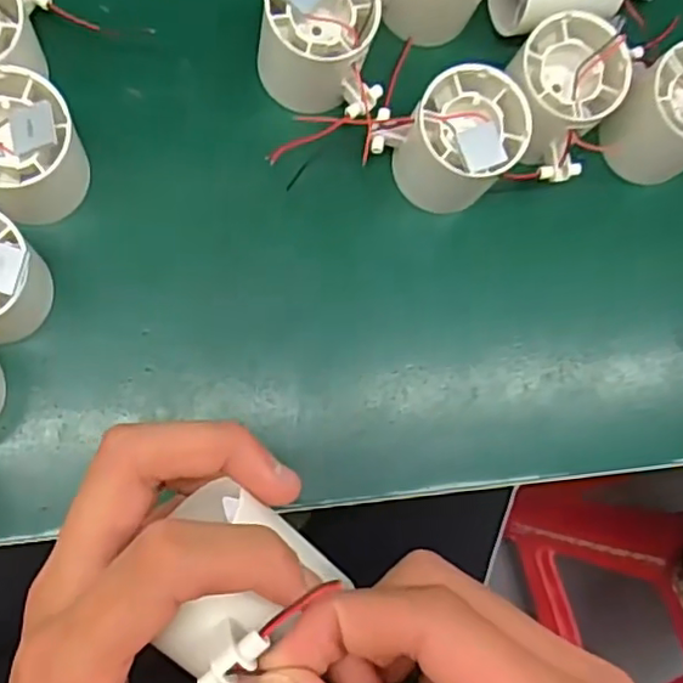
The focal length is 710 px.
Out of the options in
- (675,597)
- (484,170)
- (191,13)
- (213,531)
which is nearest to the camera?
(213,531)

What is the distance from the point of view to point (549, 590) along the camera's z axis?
3.189 ft

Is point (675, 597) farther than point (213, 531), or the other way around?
point (675, 597)

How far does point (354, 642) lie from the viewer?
175 mm

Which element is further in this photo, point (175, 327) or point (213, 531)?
point (175, 327)

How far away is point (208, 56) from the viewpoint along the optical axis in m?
0.385

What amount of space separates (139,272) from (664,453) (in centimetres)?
29.7

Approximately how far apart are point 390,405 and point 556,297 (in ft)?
0.360

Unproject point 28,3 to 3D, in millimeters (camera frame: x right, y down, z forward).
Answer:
(-151, -162, 350)

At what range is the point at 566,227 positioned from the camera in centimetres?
41.1

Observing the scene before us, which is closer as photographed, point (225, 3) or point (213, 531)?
point (213, 531)

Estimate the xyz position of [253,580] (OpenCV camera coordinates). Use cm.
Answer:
(-2.3, 6.2, 18.0)

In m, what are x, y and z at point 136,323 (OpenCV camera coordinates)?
(-0.104, -0.009, 0.356)

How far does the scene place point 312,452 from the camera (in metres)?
0.364

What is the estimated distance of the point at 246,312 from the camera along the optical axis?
37.0 centimetres

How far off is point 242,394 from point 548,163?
0.200 metres

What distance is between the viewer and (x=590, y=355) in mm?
397

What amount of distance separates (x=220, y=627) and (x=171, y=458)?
0.160 ft

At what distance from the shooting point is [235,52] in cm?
38.8

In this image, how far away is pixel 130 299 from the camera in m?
0.358

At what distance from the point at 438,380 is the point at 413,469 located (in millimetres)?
49

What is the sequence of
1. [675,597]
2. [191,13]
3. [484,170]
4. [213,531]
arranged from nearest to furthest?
1. [213,531]
2. [484,170]
3. [191,13]
4. [675,597]

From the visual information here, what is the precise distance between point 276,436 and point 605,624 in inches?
39.93
